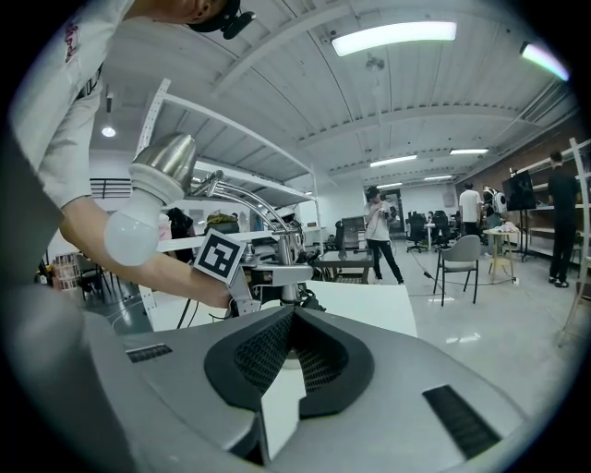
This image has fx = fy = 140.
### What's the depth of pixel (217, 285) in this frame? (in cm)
19.5 cm

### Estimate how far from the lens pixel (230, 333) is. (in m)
0.063 m

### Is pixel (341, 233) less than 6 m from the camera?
yep

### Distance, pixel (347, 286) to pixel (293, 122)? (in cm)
268.2 cm

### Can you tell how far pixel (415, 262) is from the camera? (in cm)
257.8 cm

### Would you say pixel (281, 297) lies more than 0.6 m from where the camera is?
nope

